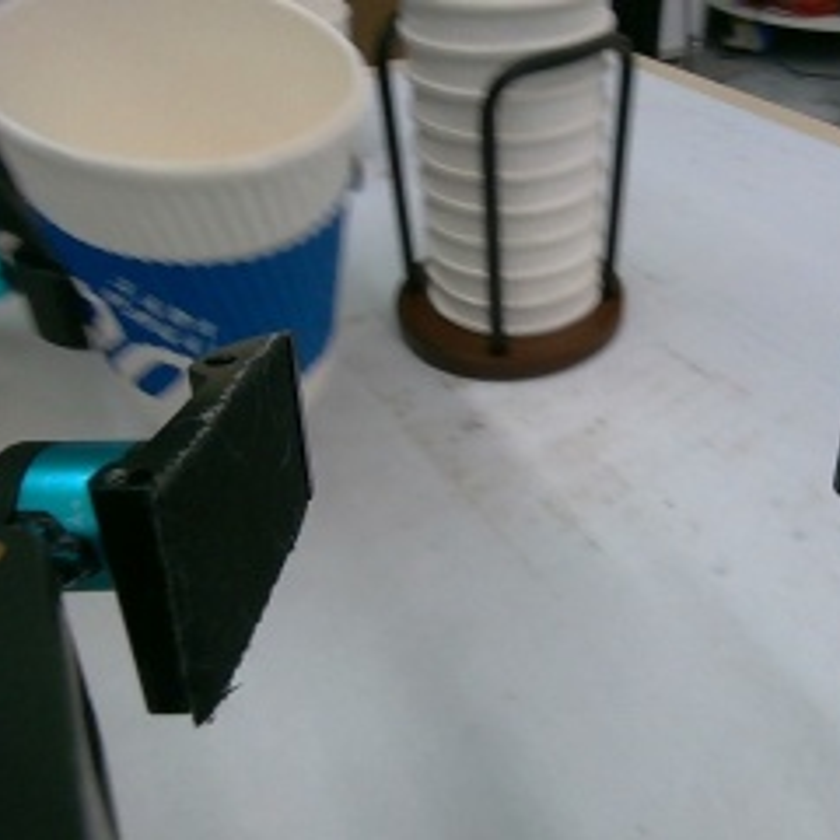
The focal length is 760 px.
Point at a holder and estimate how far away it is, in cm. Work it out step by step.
Pixel: (484, 358)
Endpoints: (489, 376), (504, 68)
Size in the image = sqrt((504 - 489)^2 + (376 - 68)^2) = 308 px
Actual size: about 12.0 cm
Depth = focal length * actual size / size in the image = 760 * 12.0 / 308 = 29.6 cm
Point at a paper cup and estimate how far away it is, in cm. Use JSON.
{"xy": [166, 110], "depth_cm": 17.2}
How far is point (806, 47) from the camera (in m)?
2.897
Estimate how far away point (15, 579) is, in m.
0.061
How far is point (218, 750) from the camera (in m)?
0.207
